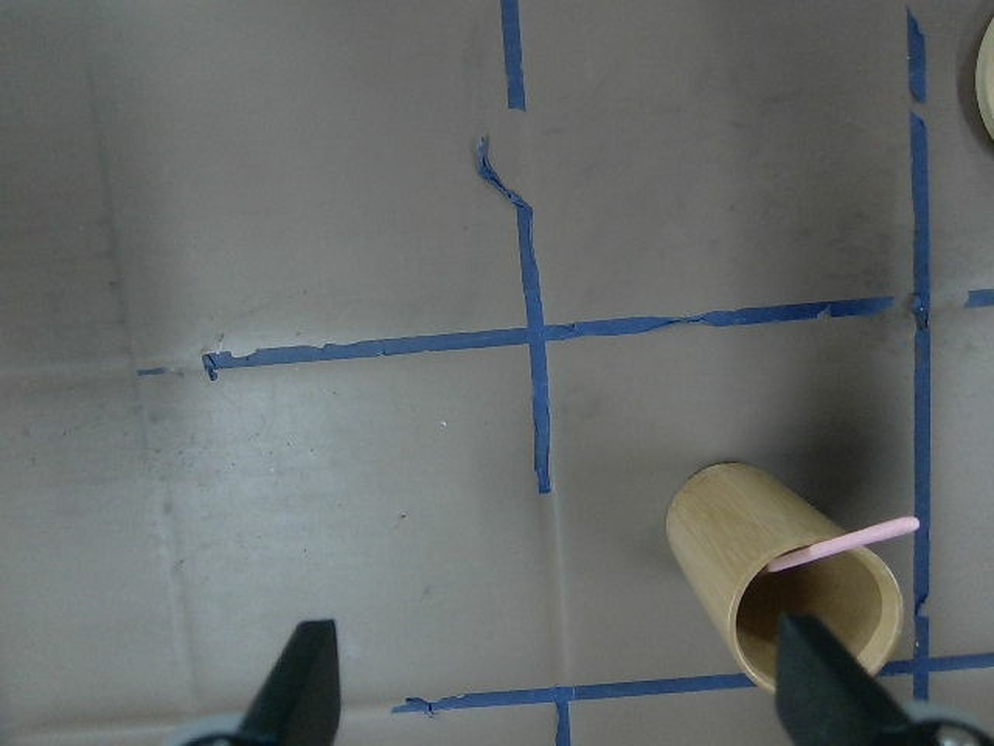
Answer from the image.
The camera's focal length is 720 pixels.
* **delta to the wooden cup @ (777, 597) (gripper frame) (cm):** right: 15, down: 10, forward: 25
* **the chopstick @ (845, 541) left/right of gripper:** right
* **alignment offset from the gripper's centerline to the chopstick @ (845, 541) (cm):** right: 14, down: 3
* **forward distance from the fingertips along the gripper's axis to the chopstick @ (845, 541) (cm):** 16
